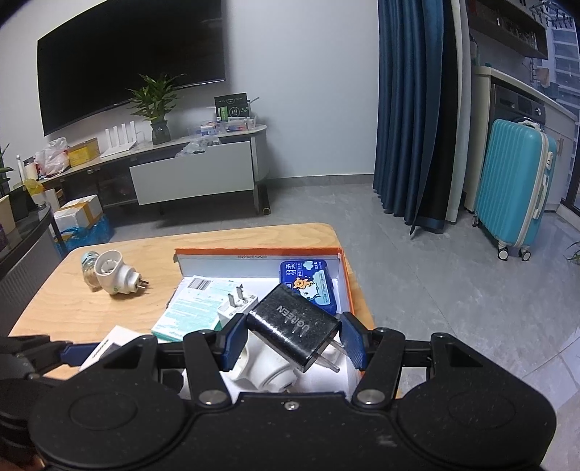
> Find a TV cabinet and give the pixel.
(x=192, y=174)
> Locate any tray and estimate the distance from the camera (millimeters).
(x=254, y=252), 340 mm
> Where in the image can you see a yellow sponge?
I can't find the yellow sponge in this picture.
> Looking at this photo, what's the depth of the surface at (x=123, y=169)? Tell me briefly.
1208 mm or so.
